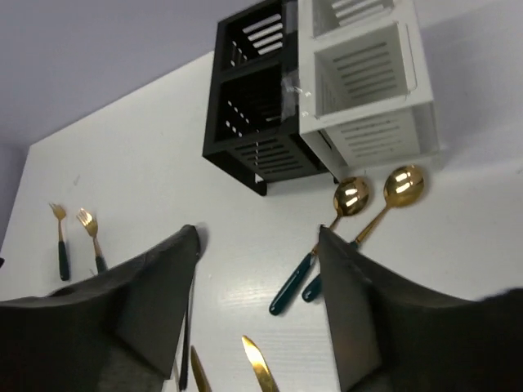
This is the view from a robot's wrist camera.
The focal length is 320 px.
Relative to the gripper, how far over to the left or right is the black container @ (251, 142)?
1.2cm to the left
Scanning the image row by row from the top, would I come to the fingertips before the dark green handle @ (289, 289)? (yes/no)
Yes
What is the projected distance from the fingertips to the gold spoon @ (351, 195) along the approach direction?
14.2cm
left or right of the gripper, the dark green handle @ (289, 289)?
Right
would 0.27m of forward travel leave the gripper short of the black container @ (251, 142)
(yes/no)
No
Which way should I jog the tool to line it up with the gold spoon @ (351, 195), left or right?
Right
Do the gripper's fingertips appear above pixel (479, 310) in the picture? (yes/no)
Yes
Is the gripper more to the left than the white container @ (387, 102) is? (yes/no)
Yes
